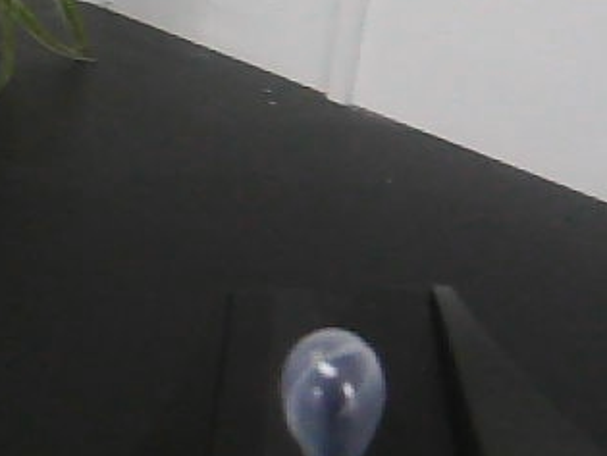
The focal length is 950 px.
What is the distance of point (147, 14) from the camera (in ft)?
4.142

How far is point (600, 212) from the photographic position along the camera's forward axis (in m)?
0.937

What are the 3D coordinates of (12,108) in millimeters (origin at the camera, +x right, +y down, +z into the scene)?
(-288, -119, 945)

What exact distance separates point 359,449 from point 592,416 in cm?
58.7

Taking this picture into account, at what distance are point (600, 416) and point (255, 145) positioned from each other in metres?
0.444

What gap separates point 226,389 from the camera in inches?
3.81

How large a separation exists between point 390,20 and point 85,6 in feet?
1.569

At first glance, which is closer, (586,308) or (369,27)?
(586,308)

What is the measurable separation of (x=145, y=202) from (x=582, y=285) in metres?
0.371

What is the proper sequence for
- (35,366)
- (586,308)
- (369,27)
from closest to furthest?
1. (35,366)
2. (586,308)
3. (369,27)

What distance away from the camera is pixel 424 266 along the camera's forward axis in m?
0.786

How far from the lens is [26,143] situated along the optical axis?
2.877 ft

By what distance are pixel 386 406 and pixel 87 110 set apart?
35.88 inches

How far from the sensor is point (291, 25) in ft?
3.704

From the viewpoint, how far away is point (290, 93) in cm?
110.4

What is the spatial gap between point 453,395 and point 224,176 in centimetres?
78.8

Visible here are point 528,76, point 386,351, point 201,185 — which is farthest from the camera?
point 528,76

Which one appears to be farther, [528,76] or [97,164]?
[528,76]

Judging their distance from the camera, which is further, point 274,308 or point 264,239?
point 264,239

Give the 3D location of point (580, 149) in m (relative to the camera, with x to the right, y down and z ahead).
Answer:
(0.284, -0.080, 0.964)

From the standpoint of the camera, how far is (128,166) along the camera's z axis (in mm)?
867

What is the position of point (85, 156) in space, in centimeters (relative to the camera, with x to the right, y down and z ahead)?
(-19.8, -6.5, 87.0)

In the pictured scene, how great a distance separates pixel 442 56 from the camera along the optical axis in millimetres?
1022
